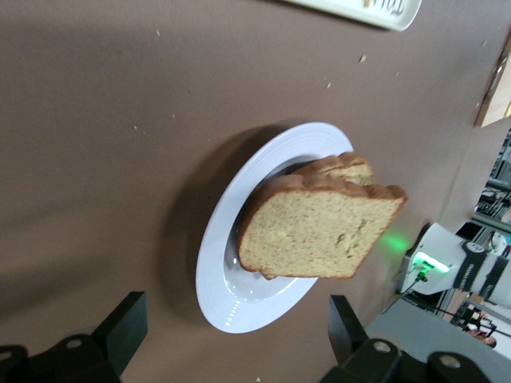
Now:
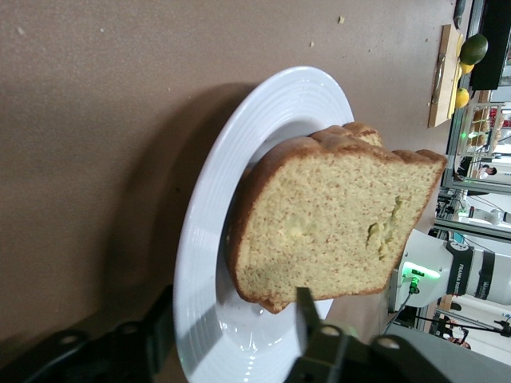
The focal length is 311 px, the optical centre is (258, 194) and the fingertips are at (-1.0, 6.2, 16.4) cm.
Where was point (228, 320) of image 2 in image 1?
[232, 279]
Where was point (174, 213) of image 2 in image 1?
[204, 213]
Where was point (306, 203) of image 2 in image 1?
[289, 218]
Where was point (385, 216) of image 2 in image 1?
[351, 230]
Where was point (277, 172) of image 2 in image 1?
[269, 199]
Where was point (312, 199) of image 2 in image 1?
[293, 216]
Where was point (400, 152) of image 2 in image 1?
[371, 187]
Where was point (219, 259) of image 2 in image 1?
[229, 242]
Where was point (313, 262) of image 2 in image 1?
[293, 253]
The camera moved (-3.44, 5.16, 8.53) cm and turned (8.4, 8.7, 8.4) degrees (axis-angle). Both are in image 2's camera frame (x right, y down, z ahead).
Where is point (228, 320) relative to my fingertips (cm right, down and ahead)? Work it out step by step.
Same point in image 1: (232, 279)
Lens distortion: small
Corrected for the turn = (232, 279) rotated by (-8.4, -8.7, -8.4) degrees = (198, 340)
Disparity in x = 198 - 228 = -30 px
Pixels from centre = 198 - 258 = -60 px
Depth = (focal length * move right - pixels from centre * move ahead) / disparity = (311 * (-3.44) - (-60) * 8.53) / (-30) = (-1069.84 - (-511.8)) / (-30) = -558.04 / (-30) = 18.6 cm
Right of the camera = (x - centre x) * depth / focal length = (228 - 258) * 18.6 / 311 = -1.8 cm
Down from the camera = (y - centre y) * depth / focal length = (320 - 194) * 18.6 / 311 = 7.5 cm
From the fingertips = (right, down, depth) - fingertips = (-1.8, 7.5, 18.6) - (-1.0, 6.2, 16.4) = (-0.8, 1.3, 2.2) cm
If I closed now, would that point be between the fingertips? no
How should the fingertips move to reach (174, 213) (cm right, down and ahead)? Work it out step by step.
Same point in image 1: (204, 213)
Lens distortion: small
Corrected for the turn = (204, 213) rotated by (-8.4, -8.7, -8.4) degrees = (159, 273)
Disparity in y = 273 - 213 = 60 px
Pixels from centre = 273 - 194 = 79 px
Depth = (focal length * move down - pixels from centre * move ahead) / disparity = (311 * 5.16 - 79 * 8.53) / 60 = (1604.76 - 673.87) / 60 = 930.89 / 60 = 15.5 cm
Right of the camera = (x - centre x) * depth / focal length = (174 - 258) * 15.5 / 311 = -4.2 cm
Down from the camera = (y - centre y) * depth / focal length = (213 - 194) * 15.5 / 311 = 0.9 cm
From the fingertips = (right, down, depth) - fingertips = (-4.2, 0.9, 15.5) - (-1.0, 6.2, 16.4) = (-3.2, -5.3, -0.9) cm
If I closed now, would that point be between the fingertips? no
